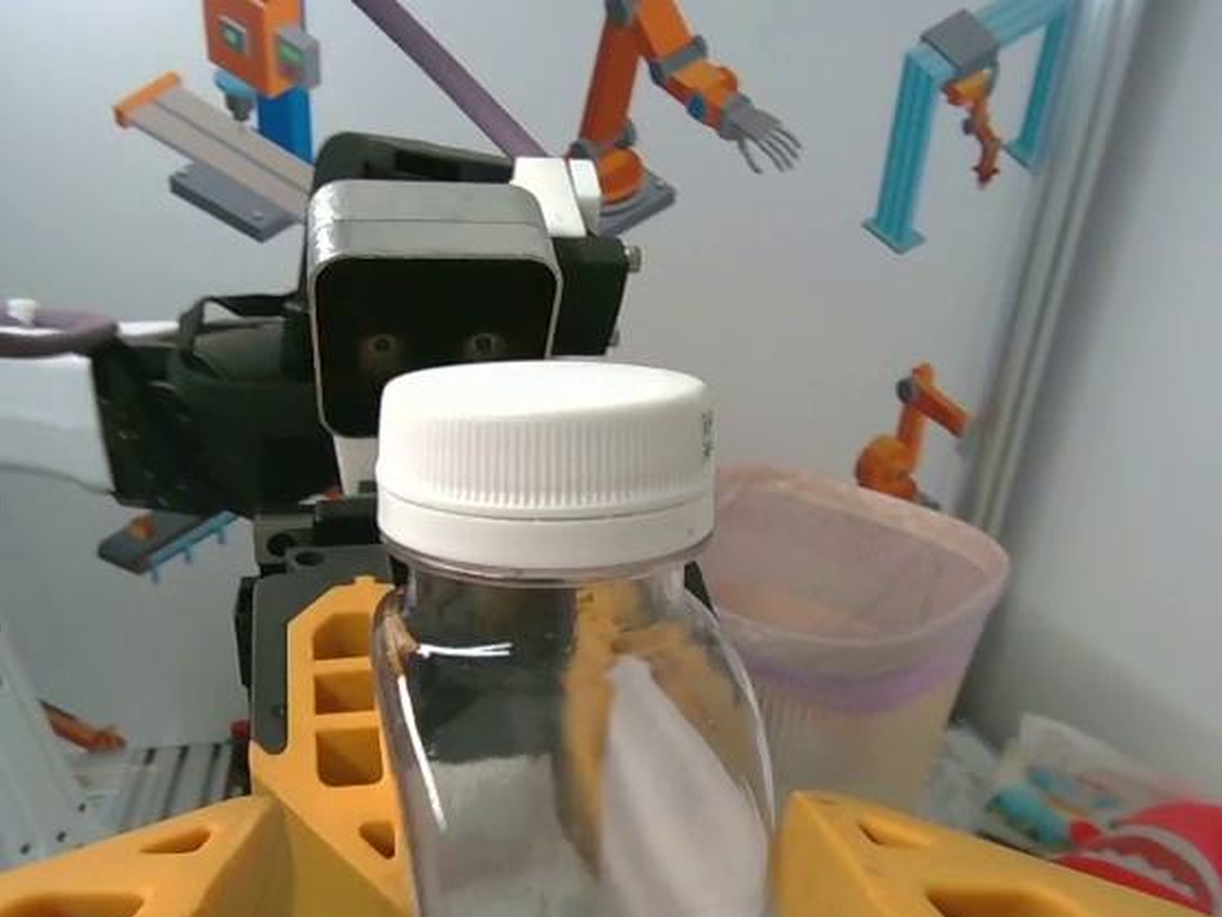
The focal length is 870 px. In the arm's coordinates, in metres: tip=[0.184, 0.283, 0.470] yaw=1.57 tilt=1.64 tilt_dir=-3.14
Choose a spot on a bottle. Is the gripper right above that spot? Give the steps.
Bottle: pixel (560, 768)
Spot straight below the gripper: (534, 839)
Error right in the picture ≈ 0.002 m
Error up in the picture ≈ -0.004 m
Picture right, in the arm's axes = (cos(yaw), sin(yaw)) = (cos(1.57), sin(1.57)) = (0.001, 1.000)
Picture up, in the arm's axes = (-sin(yaw), cos(yaw)) = (-1.000, 0.001)
Move = error right * picture right + error up * picture up = 0.002 * (0.001, 1.000) + (-0.004) * (-1.000, 0.001) = (0.004, 0.002) m
Target = tip + move = (0.184, 0.283) + (0.004, 0.002) = (0.188, 0.285) m
Length of the move = sqrt(0.004^2 + 0.002^2) = 0.004 m
Lined up (within 0.02 m)? 0.004 < 0.02, so yes
